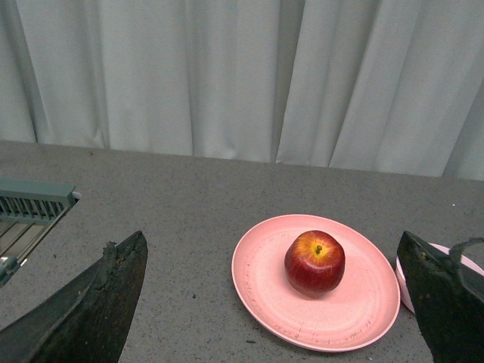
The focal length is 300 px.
gripper aperture needed for the apple near (314, 259)?
[a] 0.15 meters
[b] 0.08 meters
Answer:
b
From the camera, how far is the plate near (353, 315)?
[a] 0.39 meters
[b] 0.75 meters
Answer:
a
What depth does the camera see the grey-green slatted fixture near (32, 204) at?
[a] 0.33 meters
[b] 0.61 meters
[c] 1.13 meters
Answer:
b
